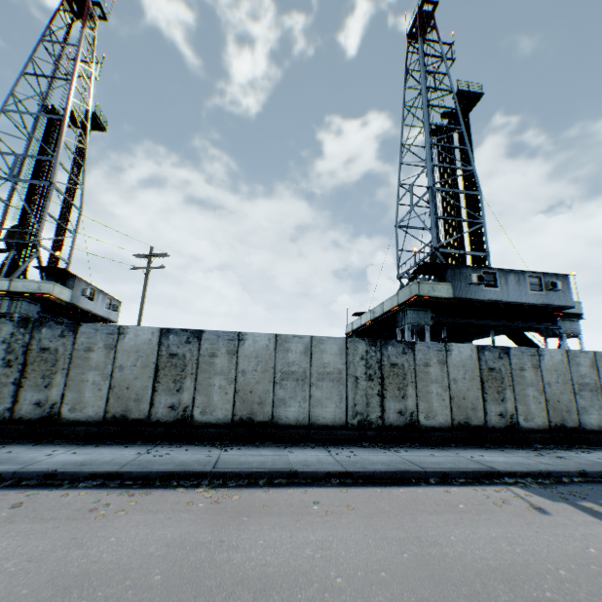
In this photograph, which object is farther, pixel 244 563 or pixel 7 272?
pixel 7 272

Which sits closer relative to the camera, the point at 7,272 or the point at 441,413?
the point at 441,413

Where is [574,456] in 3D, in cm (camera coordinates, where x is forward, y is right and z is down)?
(920, 820, 468)

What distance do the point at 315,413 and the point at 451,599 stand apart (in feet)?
23.1

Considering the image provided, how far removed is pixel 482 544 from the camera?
417 cm

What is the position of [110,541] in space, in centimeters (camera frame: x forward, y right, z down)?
(397, -243, 308)

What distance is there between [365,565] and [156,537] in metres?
2.72

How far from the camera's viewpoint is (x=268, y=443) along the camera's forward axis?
9391 mm

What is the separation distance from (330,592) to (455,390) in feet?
30.3

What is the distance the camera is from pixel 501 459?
27.8ft

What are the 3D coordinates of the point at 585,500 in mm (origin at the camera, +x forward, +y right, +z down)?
(6021, 5614, 3937)

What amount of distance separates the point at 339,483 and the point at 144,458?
459 cm

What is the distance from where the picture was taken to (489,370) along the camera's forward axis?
11128mm

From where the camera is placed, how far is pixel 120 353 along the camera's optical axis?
9.68 metres

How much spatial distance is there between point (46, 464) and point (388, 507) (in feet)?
23.0

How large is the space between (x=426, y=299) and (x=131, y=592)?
15.0 metres

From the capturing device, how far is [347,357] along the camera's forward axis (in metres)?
10.6

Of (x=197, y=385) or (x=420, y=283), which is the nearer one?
(x=197, y=385)

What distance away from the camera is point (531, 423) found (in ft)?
35.6

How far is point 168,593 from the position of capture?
3.02 metres

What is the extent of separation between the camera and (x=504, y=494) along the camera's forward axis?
6216mm

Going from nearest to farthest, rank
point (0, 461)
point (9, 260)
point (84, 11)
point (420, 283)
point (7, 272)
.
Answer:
point (0, 461) → point (420, 283) → point (9, 260) → point (7, 272) → point (84, 11)

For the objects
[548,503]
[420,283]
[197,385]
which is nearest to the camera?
[548,503]
